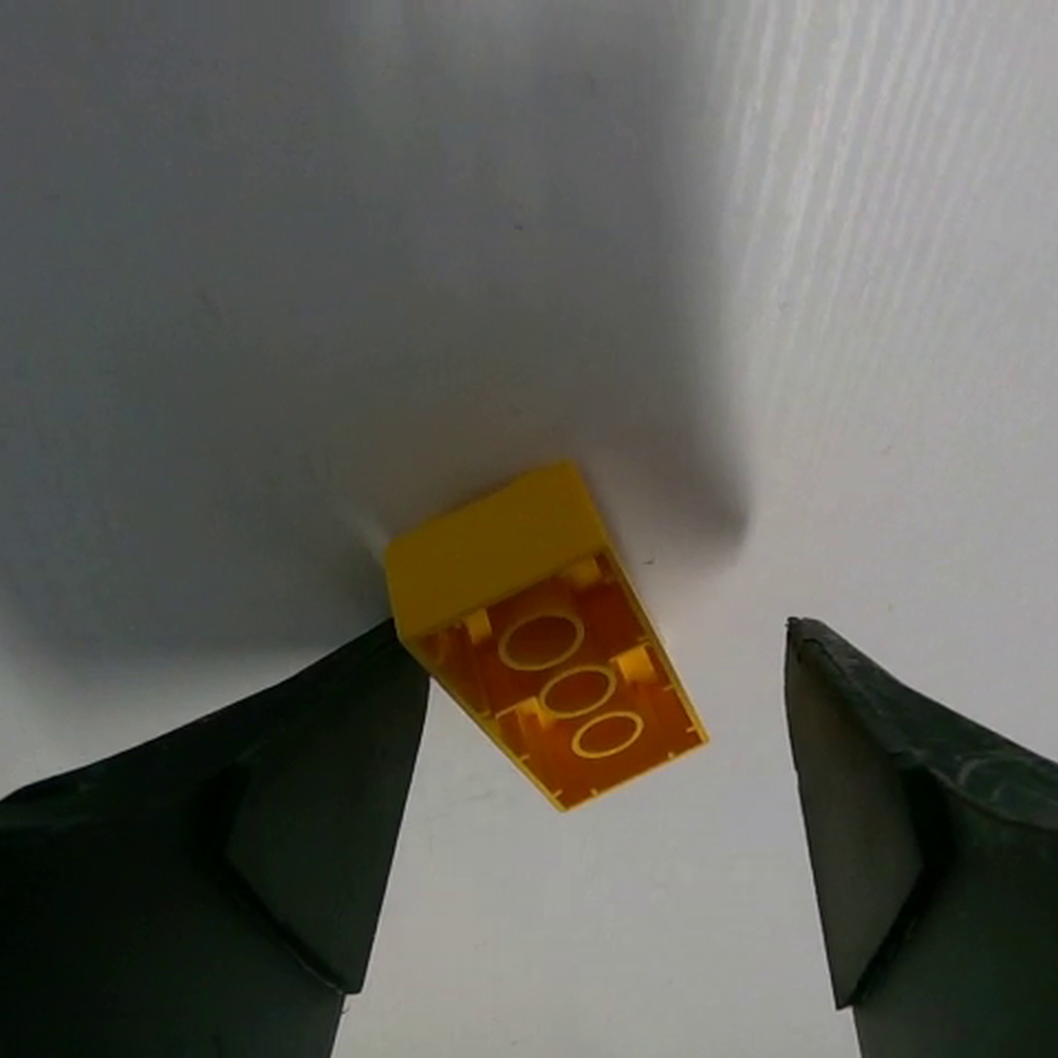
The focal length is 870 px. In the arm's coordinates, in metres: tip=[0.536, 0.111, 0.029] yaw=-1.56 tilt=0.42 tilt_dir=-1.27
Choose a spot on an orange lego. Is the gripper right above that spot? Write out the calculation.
Orange lego: at (545, 668)
Where the gripper would land: (602, 634)
Error right in the picture ≈ -0.014 m
Error up in the picture ≈ 0.010 m (measured parallel to the ground, though from here the point appears below the landing spot)
Picture right, in the arm's axes = (cos(yaw), sin(yaw)) = (cos(-1.56), sin(-1.56)) = (0.011, -1.000)
Picture up, in the arm's axes = (-sin(yaw), cos(yaw)) = (1.000, 0.011)
Move = error right × picture right + error up × picture up = -0.014 × (0.011, -1.000) + 0.010 × (1.000, 0.011) = (0.010, 0.014) m
Target = tip + move = (0.536, 0.111) + (0.010, 0.014) = (0.546, 0.125) m
Length of the move = √(0.010² + 0.014²) = 0.017 m
Lined up (within 0.02 m)? 0.017 < 0.02, so yes
